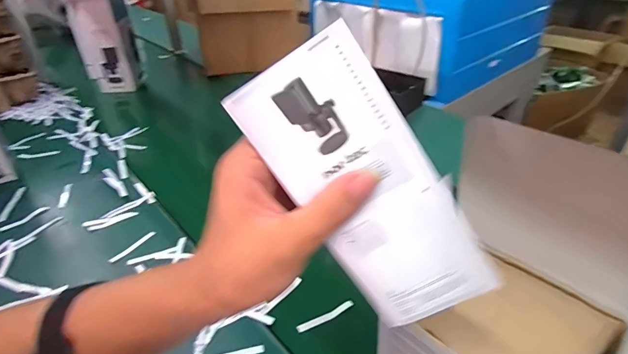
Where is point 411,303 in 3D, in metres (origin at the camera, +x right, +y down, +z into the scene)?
(0.062, 0.081, 0.241)

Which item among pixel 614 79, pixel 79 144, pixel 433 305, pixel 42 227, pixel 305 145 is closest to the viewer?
pixel 305 145

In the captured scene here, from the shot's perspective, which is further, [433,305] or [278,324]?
[278,324]

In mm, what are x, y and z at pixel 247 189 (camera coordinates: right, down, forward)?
(-37, 7, 211)

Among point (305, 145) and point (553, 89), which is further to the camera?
point (553, 89)

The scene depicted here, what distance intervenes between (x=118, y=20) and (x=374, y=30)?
98.5 cm

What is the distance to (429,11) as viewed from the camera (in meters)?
1.340

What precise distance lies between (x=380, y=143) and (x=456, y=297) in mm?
113

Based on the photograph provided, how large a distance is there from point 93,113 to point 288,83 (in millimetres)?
1276

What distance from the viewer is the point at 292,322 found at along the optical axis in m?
0.561

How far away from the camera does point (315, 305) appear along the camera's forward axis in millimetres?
579

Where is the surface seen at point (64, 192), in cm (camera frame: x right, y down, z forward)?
(-56.1, 3.4, 84.8)

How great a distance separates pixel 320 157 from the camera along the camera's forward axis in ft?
0.668

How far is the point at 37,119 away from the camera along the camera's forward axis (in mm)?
1202

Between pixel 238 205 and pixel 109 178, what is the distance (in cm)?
80.6

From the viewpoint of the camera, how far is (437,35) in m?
1.401

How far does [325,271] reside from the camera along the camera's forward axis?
0.610 meters

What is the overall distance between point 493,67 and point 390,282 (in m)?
1.715

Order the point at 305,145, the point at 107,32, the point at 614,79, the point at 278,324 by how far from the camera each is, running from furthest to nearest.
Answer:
the point at 614,79, the point at 107,32, the point at 278,324, the point at 305,145

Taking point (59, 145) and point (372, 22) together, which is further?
point (372, 22)

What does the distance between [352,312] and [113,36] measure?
125.9 centimetres

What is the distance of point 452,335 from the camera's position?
290 millimetres

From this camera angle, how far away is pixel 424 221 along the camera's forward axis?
0.219m
